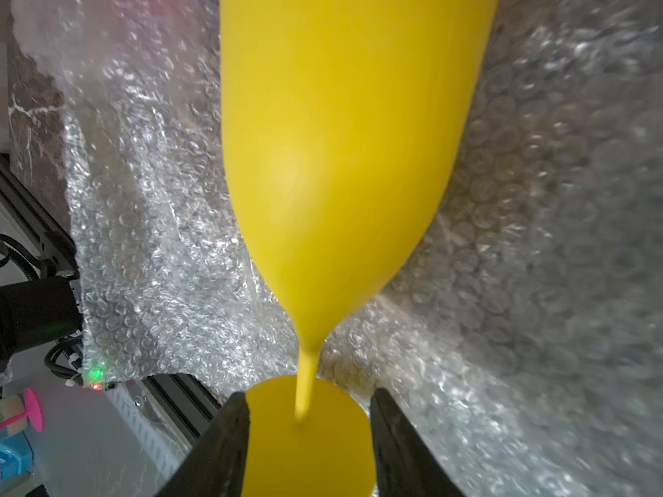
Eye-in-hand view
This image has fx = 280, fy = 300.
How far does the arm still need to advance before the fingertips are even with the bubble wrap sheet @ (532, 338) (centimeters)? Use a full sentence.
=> The approach depth from the fingertips to the bubble wrap sheet @ (532, 338) is about 2.4 centimeters.
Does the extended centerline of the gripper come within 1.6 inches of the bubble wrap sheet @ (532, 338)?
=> No.
